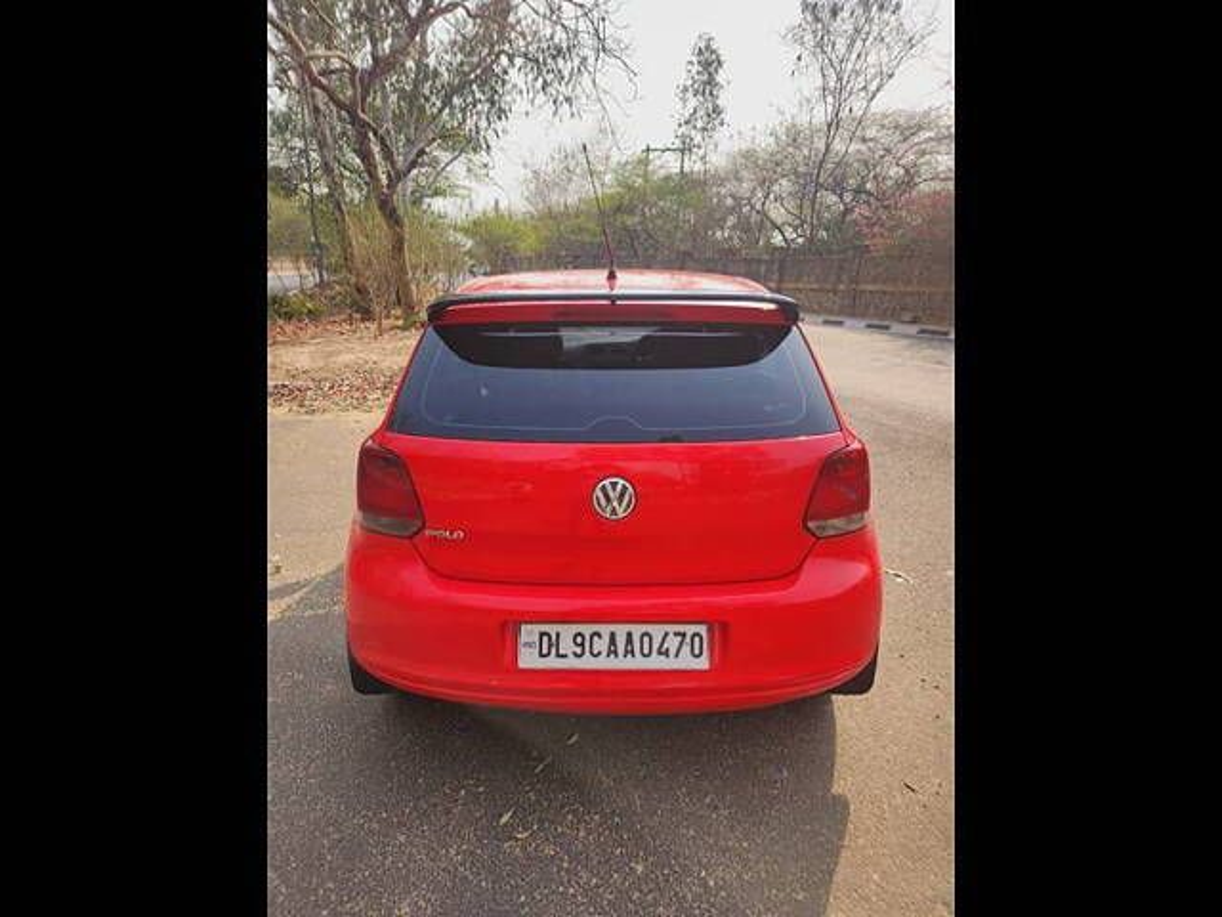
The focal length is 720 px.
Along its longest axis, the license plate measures 1.7 feet.
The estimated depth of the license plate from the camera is 6.4 feet.
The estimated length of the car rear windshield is 4.0 feet.
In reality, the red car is 4.6 feet wide.
